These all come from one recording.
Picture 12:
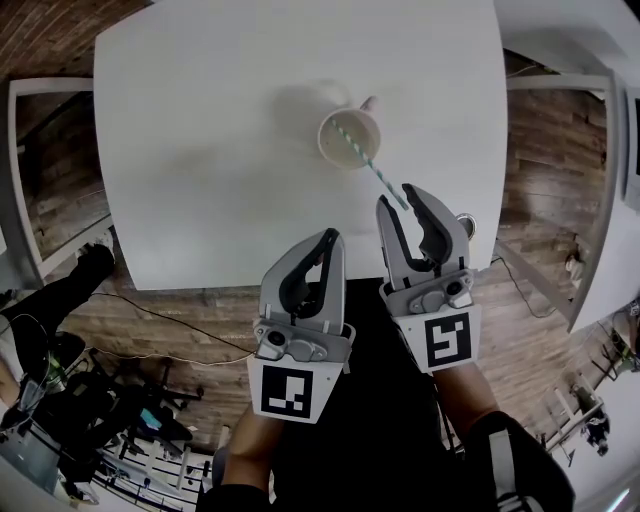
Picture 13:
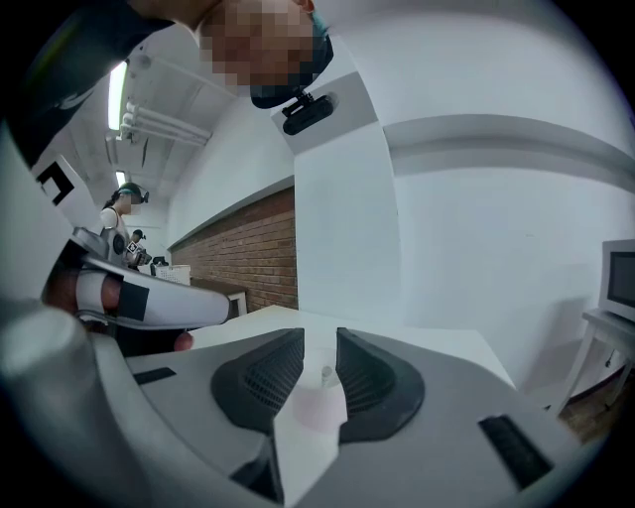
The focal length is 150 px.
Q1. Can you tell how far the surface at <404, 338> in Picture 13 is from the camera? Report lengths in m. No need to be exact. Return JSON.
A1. {"result_m": 0.34}

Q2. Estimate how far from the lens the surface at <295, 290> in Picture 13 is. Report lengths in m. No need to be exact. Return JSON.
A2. {"result_m": 0.86}

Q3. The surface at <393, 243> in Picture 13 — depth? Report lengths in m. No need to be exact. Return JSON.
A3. {"result_m": 0.42}

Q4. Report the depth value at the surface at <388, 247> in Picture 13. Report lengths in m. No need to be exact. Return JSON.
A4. {"result_m": 0.43}

